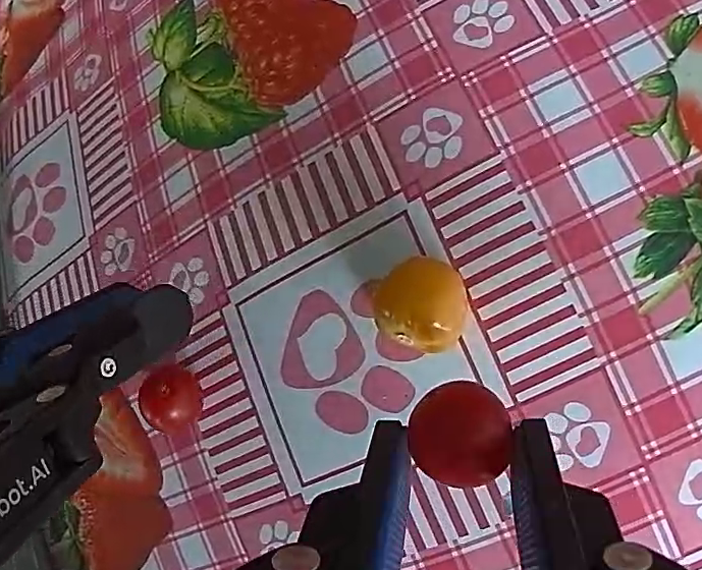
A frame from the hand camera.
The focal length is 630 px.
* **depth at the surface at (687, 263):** 14.6 cm
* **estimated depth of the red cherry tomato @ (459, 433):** 11.8 cm
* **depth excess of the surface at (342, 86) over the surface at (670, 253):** 5.0 cm
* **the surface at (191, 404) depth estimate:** 20.6 cm
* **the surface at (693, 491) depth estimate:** 13.8 cm
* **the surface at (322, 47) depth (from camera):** 20.4 cm
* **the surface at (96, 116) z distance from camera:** 25.4 cm
